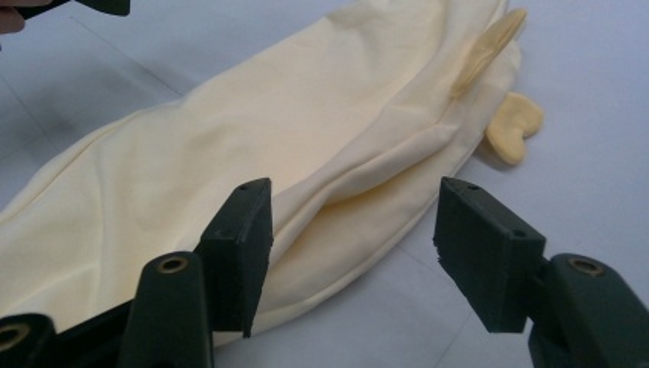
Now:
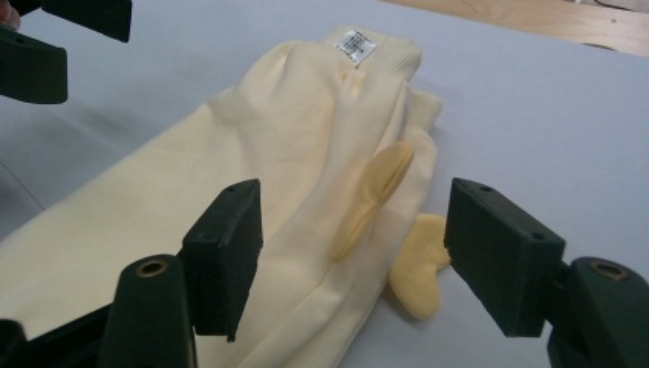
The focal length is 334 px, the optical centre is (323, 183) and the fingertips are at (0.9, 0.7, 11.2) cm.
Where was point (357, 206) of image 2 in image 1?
[475, 57]
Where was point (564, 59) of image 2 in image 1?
out of view
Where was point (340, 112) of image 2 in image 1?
[452, 7]
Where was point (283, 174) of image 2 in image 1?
[401, 56]
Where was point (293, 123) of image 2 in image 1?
[409, 20]
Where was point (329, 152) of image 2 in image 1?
[444, 36]
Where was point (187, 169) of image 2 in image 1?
[314, 61]
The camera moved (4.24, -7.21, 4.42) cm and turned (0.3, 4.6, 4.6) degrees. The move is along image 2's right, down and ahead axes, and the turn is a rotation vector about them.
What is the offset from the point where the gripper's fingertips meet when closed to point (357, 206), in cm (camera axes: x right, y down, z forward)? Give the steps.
Same point in image 1: (475, 57)
Lens distortion: small
Corrected for the turn = (475, 57) rotated by (-0.3, -4.6, -4.6) degrees = (433, 53)
Shift in y = 53 − 206 = -153 px
Pixels from centre = 53 − 183 = -130 px
Depth = (focal length × move down − pixels from centre × move ahead) / shift = (334 × (-7.21) − (-130) × 4.42) / (-153) = (-2408.14 − (-574.6)) / (-153) = -1833.54 / (-153) = 12.0 cm
Right of the camera = (x − centre x) × depth / focal length = (357 − 323) × 12.0 / 334 = 1.2 cm
Down from the camera = (y − centre y) × depth / focal length = (206 − 183) × 12.0 / 334 = 0.8 cm
Offset = (right, down, depth) − fingertips = (1.2, 0.8, 12.0) − (0.9, 0.7, 11.2) = (0.3, 0.1, 0.8) cm
Between the fingers? maybe
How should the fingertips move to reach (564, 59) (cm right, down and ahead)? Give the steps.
Same point in image 1: out of view, so can't triangulate
Depth ≈ 22.4 cm
Right of the camera ≈ 16.3 cm
Down from the camera ≈ -8.4 cm
Offset = (right, down, depth) − fingertips = (16.3, -8.4, 22.4) − (0.9, 0.7, 11.2) = (15.4, -9.1, 11.2) cm
Between the fingers? no
